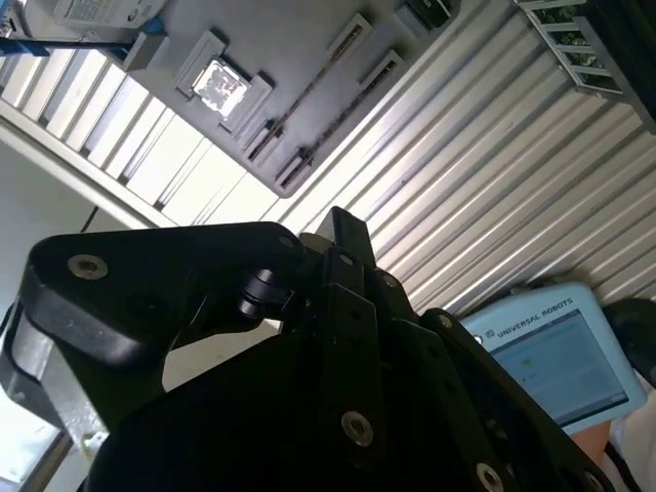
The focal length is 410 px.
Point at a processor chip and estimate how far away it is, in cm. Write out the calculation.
Position in the image: (219, 86)
Endpoints: (202, 73), (238, 103)
Size in pixels = √((238 - 202)² + (103 - 73)²) = 47 px
True size ≈ 3.6 cm
Depth = focal length × true size / size in pixels = 410 × 3.6 / 47 = 31.4 cm
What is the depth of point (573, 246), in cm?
41.1
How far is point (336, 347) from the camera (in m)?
0.078
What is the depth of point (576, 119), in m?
0.351
